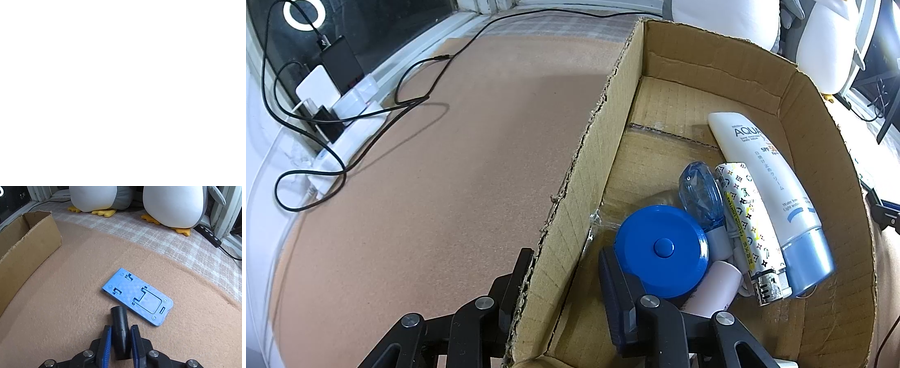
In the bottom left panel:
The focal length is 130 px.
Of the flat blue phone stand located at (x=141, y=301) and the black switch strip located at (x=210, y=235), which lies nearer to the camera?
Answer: the flat blue phone stand
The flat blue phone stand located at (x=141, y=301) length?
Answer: 7.6 cm
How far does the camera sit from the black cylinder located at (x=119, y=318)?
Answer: 12.1 cm
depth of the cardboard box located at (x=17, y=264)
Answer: 13.1 cm
